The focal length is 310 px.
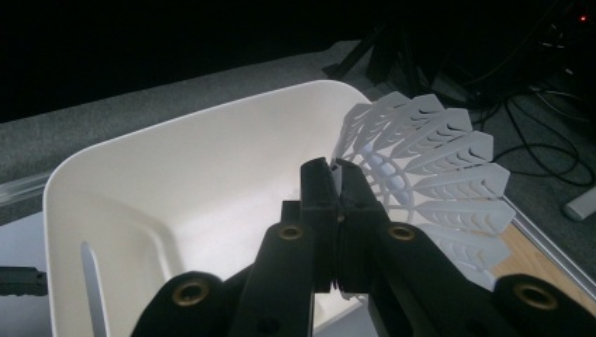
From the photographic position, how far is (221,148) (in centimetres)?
29.6

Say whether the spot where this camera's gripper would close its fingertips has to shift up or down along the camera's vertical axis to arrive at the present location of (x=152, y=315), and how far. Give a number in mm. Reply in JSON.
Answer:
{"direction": "down", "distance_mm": 19}

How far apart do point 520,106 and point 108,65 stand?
1811 mm

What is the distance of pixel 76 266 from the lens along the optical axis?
203 mm

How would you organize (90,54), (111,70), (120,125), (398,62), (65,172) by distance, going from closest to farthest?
(65,172)
(90,54)
(111,70)
(120,125)
(398,62)

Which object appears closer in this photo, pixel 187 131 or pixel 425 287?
pixel 425 287

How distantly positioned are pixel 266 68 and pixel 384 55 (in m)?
0.55

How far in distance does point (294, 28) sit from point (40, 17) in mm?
837

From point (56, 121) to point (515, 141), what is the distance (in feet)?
6.29

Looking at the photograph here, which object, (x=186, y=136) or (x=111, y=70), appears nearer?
(x=186, y=136)

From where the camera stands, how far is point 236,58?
125.8 centimetres

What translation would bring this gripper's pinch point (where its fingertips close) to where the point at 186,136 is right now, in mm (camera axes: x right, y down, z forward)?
(-104, -33, 150)

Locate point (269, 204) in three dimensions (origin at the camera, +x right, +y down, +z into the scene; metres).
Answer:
(-0.034, 0.044, 0.369)

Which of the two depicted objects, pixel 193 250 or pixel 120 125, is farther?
pixel 120 125

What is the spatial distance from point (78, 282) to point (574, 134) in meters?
1.88

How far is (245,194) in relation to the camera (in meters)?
0.36

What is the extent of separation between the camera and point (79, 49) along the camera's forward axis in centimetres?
95.3

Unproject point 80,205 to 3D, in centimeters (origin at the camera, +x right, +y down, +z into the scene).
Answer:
(-16.8, 2.9, 23.6)

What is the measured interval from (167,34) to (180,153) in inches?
37.66

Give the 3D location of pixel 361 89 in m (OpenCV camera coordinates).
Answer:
(0.314, -0.383, 1.485)

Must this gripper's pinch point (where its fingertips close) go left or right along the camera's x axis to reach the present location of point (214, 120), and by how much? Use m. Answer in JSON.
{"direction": "left", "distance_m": 0.081}

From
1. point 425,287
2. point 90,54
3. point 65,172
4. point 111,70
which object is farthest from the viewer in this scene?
point 111,70

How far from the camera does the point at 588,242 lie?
3.562 feet

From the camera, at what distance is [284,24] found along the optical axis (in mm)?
1233

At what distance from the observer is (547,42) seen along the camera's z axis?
1.30m

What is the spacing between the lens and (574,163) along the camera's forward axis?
4.276ft

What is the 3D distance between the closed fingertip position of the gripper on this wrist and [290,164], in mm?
258
